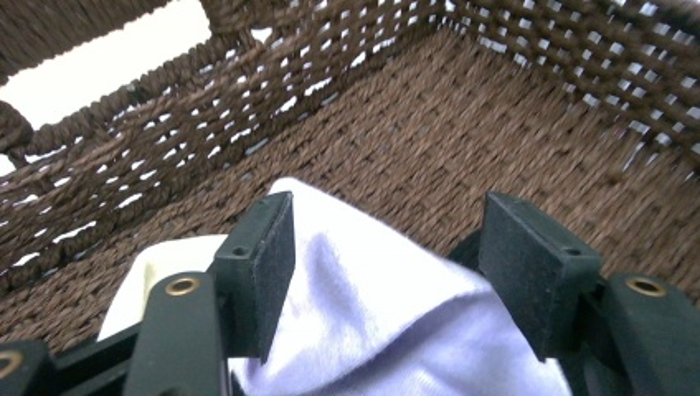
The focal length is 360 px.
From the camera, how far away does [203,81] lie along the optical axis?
0.159m

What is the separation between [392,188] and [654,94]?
13.0 cm

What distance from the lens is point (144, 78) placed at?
0.474ft

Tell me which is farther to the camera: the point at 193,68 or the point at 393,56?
the point at 393,56

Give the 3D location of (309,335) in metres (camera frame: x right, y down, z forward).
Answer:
(-0.012, 0.041, 0.106)

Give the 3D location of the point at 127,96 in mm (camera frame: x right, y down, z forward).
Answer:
(-90, -41, 145)

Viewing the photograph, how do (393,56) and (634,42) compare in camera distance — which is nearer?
(634,42)

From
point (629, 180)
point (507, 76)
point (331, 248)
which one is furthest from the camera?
point (507, 76)

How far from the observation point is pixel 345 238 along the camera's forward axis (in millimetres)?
100

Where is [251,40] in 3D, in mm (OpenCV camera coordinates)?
(-45, -71, 161)

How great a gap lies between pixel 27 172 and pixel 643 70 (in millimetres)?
266

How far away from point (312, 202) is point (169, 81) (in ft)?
0.298

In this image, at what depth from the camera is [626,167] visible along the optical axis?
0.581 feet

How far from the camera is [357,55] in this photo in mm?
215

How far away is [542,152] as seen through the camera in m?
0.186

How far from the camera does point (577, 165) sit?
180 millimetres

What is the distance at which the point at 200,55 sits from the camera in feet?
0.501

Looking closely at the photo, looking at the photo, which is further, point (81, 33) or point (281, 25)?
point (281, 25)

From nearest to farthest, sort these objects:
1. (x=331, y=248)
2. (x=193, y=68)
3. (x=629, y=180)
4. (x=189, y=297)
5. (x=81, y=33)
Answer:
(x=189, y=297) < (x=331, y=248) < (x=81, y=33) < (x=193, y=68) < (x=629, y=180)

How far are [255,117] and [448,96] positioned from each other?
4.35 inches

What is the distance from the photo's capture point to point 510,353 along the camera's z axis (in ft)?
0.320

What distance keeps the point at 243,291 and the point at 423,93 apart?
0.174 meters

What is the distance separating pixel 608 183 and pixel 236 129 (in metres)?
0.190
